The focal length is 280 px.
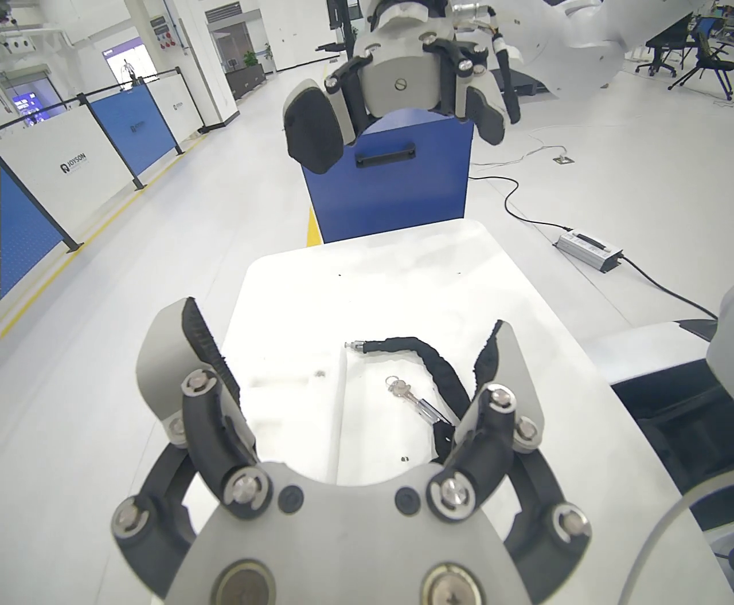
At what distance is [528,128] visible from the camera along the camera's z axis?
2.679m

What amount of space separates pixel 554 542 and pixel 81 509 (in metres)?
1.537

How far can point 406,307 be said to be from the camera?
0.519 m

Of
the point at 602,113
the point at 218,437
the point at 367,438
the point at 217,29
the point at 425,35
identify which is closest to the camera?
the point at 218,437

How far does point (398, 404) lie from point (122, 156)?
4668 mm

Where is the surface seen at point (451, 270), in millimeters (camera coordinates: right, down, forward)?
(207, -76, 567)

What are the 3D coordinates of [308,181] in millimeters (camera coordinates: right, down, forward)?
(-107, -316, 684)

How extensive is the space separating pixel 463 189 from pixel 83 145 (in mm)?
4152

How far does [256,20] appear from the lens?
5002mm

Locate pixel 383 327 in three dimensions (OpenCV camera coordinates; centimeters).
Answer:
(5.7, 3.7, 49.6)

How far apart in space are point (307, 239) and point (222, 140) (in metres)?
4.129

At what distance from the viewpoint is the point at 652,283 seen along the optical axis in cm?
116.6

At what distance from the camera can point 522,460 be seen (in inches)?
2.88

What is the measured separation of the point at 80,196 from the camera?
276.0cm

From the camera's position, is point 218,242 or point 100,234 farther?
point 100,234

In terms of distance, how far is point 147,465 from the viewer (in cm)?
100.0

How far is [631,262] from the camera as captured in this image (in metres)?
1.263

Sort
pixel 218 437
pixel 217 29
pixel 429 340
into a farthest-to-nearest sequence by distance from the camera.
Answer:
pixel 217 29 > pixel 429 340 > pixel 218 437

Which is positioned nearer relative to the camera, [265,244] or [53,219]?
[265,244]

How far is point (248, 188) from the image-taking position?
2.787 m

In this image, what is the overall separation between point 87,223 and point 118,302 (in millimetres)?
1890

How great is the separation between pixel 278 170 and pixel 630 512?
3.429 metres
